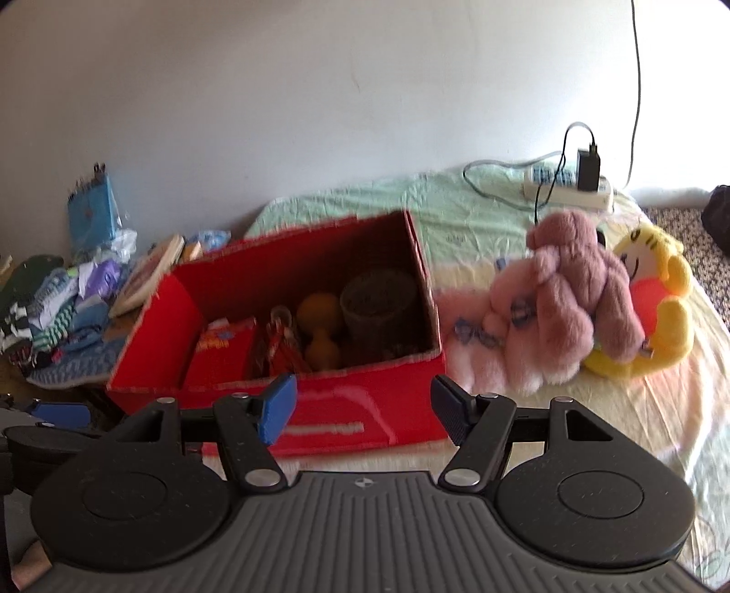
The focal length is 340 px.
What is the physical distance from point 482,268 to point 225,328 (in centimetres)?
33.2

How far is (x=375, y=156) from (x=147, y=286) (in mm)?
515

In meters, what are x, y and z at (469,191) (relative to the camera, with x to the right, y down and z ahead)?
(0.189, -0.196, 0.582)

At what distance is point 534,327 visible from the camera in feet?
0.83

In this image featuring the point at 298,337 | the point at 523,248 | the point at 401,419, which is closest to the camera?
the point at 401,419

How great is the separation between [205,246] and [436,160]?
523 millimetres

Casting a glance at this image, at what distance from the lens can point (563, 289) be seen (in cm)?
22.1

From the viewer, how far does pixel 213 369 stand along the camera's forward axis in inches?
13.11

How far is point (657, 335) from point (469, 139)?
0.54 metres

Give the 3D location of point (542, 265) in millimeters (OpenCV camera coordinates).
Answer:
(134, -25, 234)

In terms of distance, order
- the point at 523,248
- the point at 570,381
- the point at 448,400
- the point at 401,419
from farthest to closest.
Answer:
the point at 523,248 > the point at 570,381 > the point at 401,419 > the point at 448,400

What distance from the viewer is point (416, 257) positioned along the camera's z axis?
26.7 cm

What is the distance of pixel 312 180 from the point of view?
2.300ft

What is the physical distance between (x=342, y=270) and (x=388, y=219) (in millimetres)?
79

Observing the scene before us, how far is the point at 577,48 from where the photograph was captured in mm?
433

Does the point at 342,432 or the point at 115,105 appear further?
the point at 115,105

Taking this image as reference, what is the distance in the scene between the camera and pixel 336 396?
8.26 inches

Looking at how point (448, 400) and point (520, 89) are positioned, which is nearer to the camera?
point (448, 400)

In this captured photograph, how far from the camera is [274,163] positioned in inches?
26.69

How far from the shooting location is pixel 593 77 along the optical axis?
46.5 centimetres

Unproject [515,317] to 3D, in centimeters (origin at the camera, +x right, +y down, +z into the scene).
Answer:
(12.5, 1.6, 26.7)

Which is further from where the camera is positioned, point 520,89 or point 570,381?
point 520,89

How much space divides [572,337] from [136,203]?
0.98 meters
